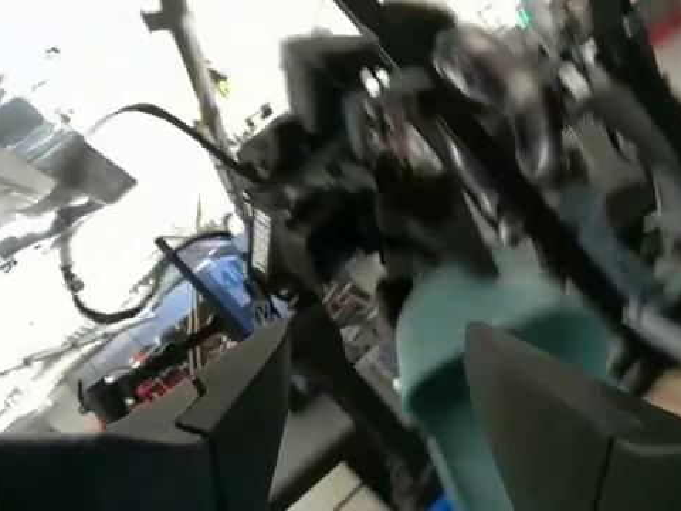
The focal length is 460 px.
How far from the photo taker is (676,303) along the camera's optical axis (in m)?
0.718

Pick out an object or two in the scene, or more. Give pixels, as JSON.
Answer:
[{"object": "green slide", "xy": [446, 315]}]

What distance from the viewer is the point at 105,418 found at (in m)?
0.916

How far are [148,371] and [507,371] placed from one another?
1046 mm

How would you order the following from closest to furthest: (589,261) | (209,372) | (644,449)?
(644,449), (209,372), (589,261)

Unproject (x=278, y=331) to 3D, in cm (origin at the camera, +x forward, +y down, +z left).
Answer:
(9.7, 1.6, 1.3)

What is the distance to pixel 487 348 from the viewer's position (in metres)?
0.091

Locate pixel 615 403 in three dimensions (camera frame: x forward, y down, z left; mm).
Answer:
(66, 22, -40)

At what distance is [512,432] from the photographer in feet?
0.269

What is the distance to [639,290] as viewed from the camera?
0.701 metres

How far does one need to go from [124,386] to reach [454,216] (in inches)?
35.25

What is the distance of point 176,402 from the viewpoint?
66 mm

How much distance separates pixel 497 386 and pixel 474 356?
0.011m

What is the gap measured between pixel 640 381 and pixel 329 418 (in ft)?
2.044

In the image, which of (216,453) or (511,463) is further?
(511,463)

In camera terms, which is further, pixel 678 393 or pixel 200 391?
pixel 678 393

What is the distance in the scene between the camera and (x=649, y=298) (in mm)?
701

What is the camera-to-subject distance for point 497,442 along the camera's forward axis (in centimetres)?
8.8
